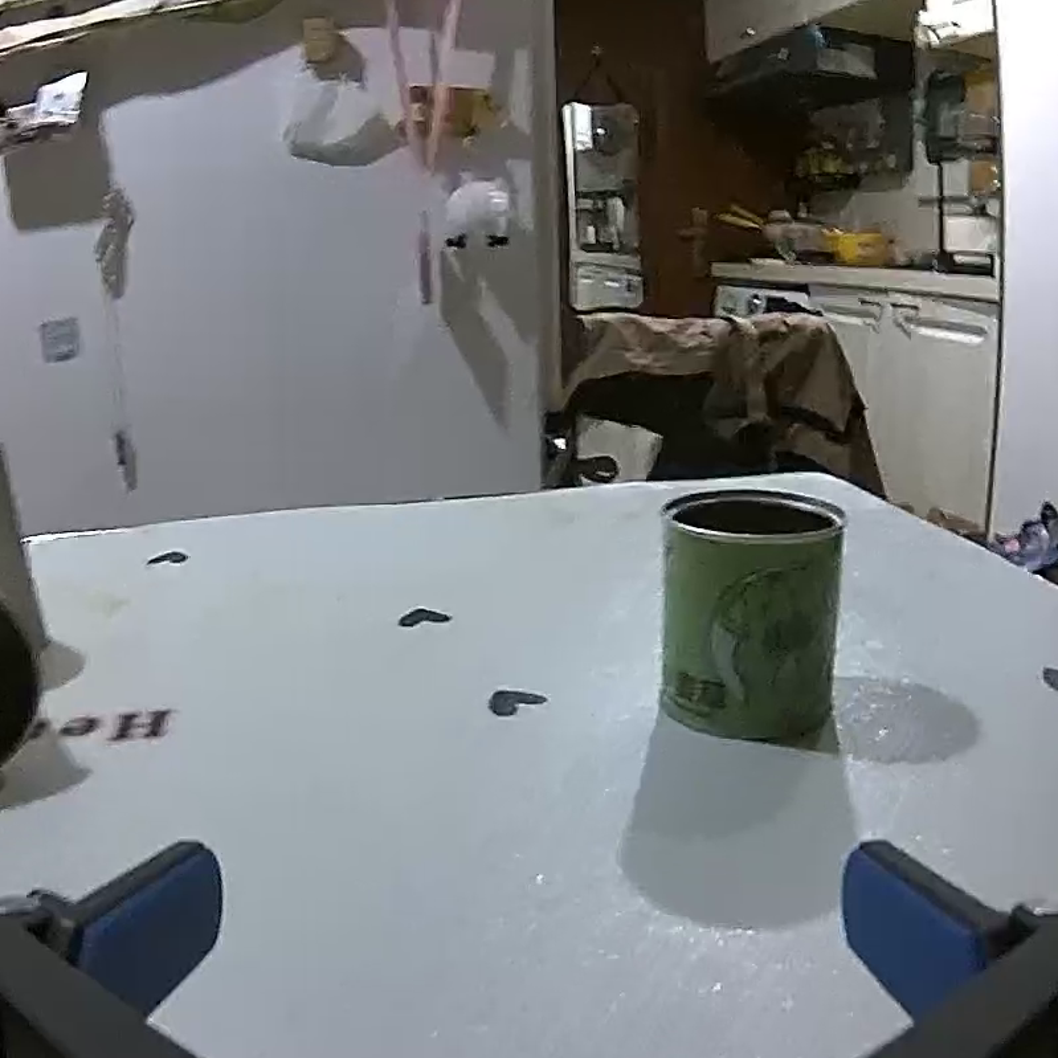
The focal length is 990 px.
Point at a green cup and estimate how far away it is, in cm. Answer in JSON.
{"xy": [751, 556], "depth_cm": 36.4}
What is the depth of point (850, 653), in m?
0.460
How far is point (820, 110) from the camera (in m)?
3.188
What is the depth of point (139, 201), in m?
1.164
